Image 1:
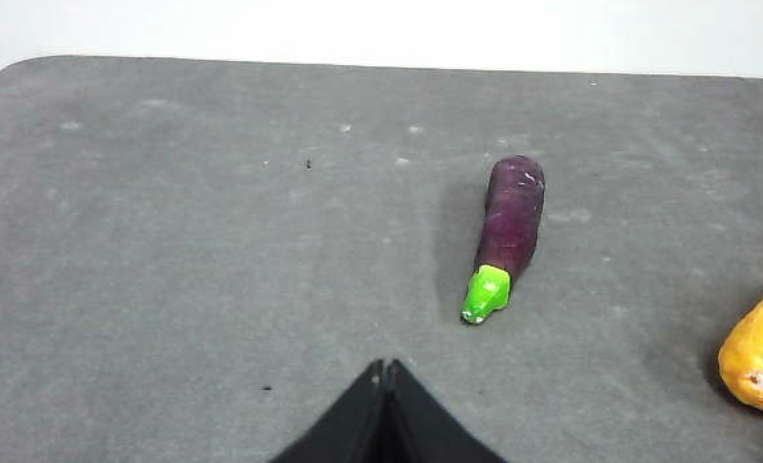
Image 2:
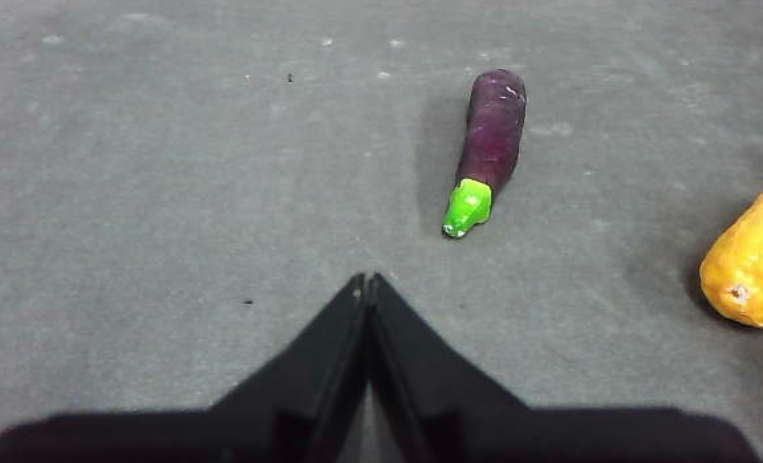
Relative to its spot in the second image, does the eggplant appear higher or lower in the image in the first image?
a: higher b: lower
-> b
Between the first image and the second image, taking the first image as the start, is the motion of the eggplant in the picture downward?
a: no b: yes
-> a
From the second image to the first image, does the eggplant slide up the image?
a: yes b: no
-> b
